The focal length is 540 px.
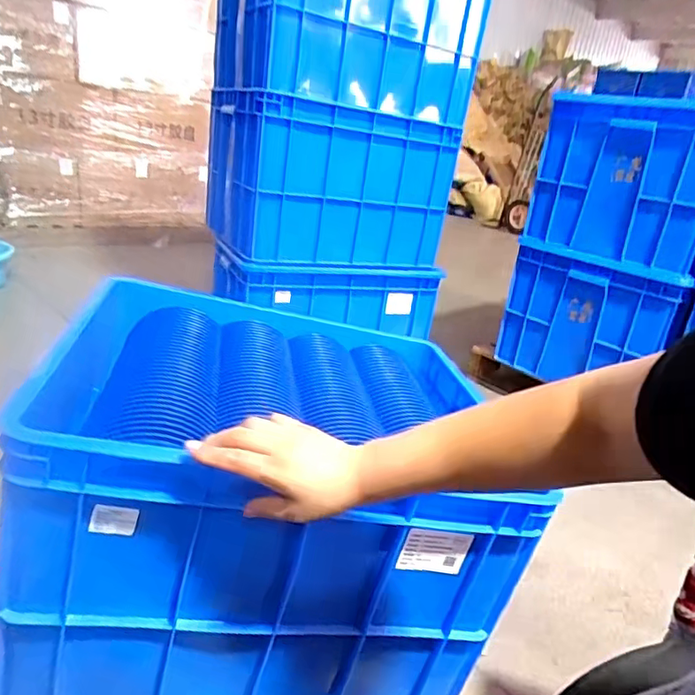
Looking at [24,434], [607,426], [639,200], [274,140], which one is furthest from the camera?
[639,200]

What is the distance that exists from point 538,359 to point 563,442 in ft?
4.415

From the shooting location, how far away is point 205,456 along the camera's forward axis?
471mm

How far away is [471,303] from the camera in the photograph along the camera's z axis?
2684mm

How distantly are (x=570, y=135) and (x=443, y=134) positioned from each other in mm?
338

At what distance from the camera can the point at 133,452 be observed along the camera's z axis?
48.0 centimetres

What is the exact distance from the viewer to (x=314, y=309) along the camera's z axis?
4.797ft

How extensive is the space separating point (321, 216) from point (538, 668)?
1.043 meters

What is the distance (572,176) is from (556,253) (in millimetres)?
213

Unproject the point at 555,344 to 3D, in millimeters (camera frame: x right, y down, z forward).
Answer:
(613, -9, 1602)

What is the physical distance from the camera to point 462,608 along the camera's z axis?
66.3 centimetres

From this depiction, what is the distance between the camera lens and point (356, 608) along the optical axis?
0.640 m

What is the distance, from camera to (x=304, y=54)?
45.91 inches

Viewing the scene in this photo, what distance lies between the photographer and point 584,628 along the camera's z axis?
930 millimetres

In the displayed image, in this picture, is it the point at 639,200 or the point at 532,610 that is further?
the point at 639,200

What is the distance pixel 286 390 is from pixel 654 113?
3.783 feet

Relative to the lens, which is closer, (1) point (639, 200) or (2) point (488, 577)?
(2) point (488, 577)

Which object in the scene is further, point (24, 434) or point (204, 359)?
point (204, 359)

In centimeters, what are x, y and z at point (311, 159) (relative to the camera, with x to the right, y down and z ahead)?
(-8.8, -46.4, 134.5)

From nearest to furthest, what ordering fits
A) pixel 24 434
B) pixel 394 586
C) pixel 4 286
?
pixel 24 434 → pixel 394 586 → pixel 4 286

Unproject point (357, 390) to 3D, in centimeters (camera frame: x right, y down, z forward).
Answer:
(1.8, 7.6, 96.8)

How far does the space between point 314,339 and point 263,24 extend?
74.5cm

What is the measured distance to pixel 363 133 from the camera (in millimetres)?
1349
